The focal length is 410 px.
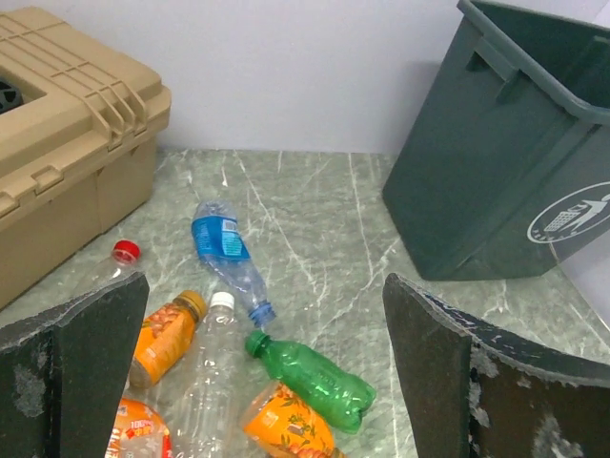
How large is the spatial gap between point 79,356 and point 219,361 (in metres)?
0.377

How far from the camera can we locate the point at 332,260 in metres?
0.649

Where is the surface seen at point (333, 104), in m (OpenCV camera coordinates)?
(0.050, -0.227, 0.757)

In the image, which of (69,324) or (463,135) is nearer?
(69,324)

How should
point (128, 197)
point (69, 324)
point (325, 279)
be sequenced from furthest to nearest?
point (325, 279) > point (128, 197) > point (69, 324)

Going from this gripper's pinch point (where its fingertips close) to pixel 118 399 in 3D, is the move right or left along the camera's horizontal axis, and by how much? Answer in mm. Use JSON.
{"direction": "left", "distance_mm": 42}

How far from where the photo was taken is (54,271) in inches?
19.73

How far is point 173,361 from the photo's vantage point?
444 mm

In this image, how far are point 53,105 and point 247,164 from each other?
0.383 metres

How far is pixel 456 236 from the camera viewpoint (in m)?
0.592

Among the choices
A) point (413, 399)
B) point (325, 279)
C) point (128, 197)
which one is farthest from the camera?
point (325, 279)

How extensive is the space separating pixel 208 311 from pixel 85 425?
16.00 inches

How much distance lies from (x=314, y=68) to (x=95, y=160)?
40.9cm

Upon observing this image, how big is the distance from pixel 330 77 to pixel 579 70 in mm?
404

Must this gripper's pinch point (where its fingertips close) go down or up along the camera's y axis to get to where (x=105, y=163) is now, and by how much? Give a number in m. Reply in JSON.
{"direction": "up", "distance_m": 0.090}

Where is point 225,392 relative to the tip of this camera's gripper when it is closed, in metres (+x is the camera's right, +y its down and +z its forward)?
(-0.072, 0.160, 0.295)

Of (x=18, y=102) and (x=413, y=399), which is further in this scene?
(x=18, y=102)

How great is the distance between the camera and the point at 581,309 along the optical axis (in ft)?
2.428

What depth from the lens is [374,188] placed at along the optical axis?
0.799m

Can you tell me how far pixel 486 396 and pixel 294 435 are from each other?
36.4 cm

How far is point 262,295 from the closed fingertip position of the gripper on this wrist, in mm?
427

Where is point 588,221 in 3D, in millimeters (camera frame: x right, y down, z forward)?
(395, -10, 593)

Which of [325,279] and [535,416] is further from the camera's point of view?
[325,279]

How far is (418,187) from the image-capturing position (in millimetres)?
668

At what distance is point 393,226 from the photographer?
74.2 centimetres

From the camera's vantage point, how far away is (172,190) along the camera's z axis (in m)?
0.651

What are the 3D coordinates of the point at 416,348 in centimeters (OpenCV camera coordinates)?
(3.1, 3.3, 11.5)
